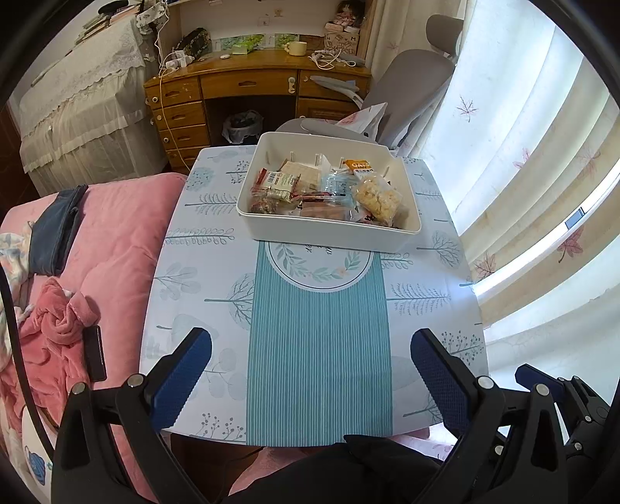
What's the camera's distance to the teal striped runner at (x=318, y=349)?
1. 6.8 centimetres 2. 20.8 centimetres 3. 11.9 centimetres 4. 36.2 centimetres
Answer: 4.
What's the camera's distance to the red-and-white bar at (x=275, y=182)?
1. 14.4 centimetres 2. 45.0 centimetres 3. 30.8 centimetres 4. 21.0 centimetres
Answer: 2.
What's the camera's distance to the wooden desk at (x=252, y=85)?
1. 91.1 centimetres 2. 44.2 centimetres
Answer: 1.
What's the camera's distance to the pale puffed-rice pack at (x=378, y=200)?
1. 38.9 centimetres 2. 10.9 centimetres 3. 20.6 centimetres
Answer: 1.
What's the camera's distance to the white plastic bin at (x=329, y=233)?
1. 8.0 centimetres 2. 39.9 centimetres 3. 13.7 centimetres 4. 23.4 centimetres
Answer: 2.
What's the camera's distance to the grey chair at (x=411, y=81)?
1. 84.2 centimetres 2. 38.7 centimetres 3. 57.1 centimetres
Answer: 3.
